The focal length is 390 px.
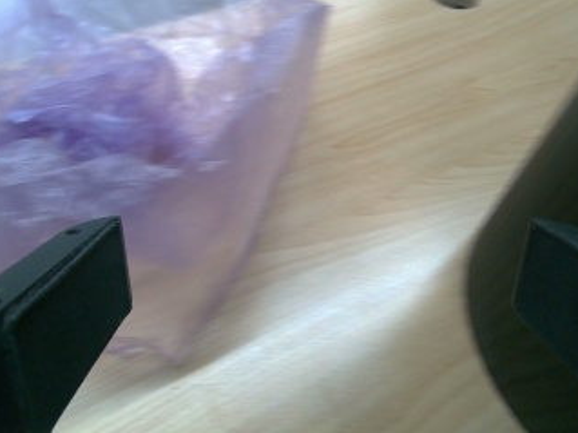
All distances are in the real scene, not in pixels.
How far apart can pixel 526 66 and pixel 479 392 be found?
0.291 meters

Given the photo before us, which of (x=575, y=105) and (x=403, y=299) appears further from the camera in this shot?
(x=403, y=299)

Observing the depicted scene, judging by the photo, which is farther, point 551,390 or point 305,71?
point 305,71

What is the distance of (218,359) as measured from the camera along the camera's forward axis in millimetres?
205

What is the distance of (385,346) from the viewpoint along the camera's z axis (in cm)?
21.0

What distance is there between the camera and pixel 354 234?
24.8 cm

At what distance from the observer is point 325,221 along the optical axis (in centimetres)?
25.2

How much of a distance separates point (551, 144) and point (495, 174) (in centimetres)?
12.4

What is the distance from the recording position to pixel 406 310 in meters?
0.221

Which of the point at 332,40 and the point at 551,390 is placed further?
the point at 332,40

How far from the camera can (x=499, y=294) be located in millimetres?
192

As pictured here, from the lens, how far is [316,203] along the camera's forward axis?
0.260 meters

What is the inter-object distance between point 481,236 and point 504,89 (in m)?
0.172

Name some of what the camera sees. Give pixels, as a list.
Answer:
- crumpled purple plastic bag (84, 153)

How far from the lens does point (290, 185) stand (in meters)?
0.268

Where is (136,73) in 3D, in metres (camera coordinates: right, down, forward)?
(-0.091, -0.086, 0.235)

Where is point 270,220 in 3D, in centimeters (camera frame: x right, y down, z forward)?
(-1.2, 0.2, 25.2)

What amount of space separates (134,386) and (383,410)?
12.4 centimetres
